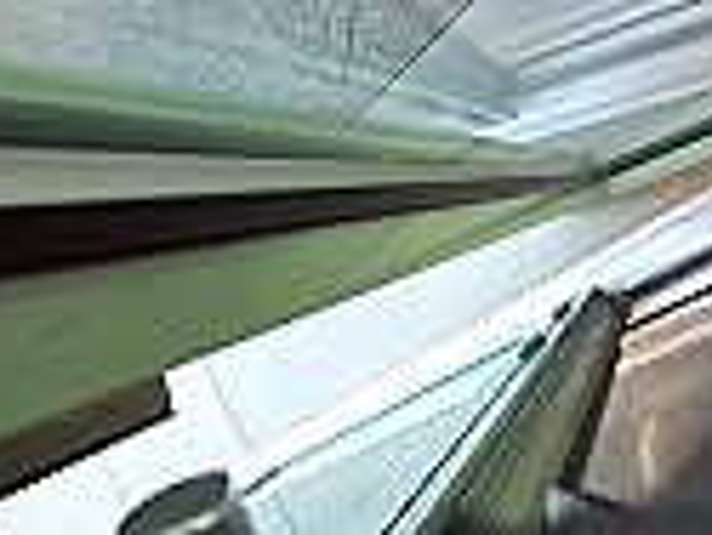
Between the surface at x=623, y=173 and the surface at x=105, y=338, the greater distance from the camera belongs to the surface at x=623, y=173.
The surface at x=111, y=298 appears at a camera distance of 0.13 metres.
The estimated distance from the surface at x=111, y=298 to the surface at x=105, y=338 is 0.01 metres.
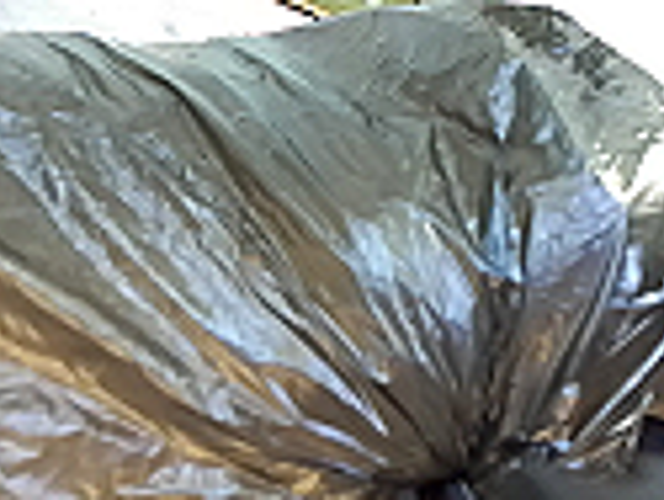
The surface at x=294, y=353 appears at a camera distance of 0.12 metres.
The estimated distance from the surface at x=337, y=236 to the surface at x=464, y=226 is 0.03 metres.
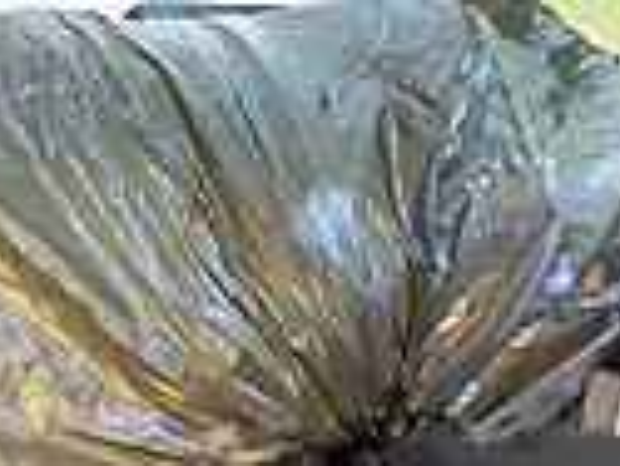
The surface at x=151, y=61 appears at a camera distance of 0.14 metres.
The estimated distance from the surface at x=255, y=240 to the surface at x=121, y=205 is 0.04 metres.
